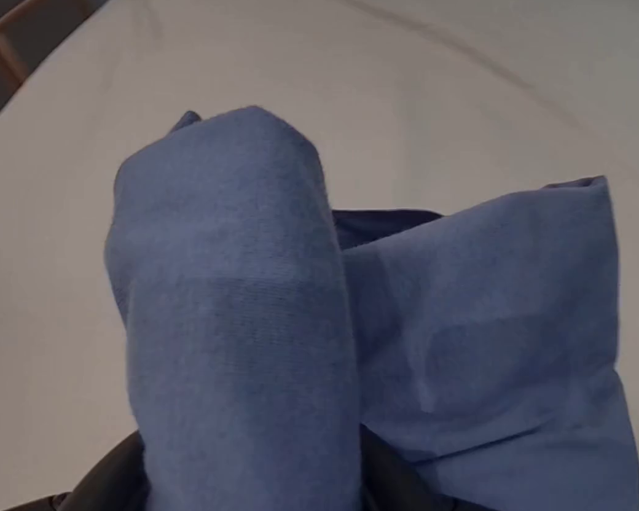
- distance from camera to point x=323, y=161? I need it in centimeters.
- 21.3 centimetres
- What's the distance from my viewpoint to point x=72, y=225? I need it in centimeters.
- 21.1 centimetres
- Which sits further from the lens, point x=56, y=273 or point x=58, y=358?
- point x=56, y=273
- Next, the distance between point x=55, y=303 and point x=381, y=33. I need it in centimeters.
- 35.8 centimetres
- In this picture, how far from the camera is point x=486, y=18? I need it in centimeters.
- 30.7 centimetres
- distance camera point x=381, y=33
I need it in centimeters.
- 29.3 centimetres
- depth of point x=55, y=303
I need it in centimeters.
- 17.9 centimetres
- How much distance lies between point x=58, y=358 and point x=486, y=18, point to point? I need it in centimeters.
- 49.6 centimetres
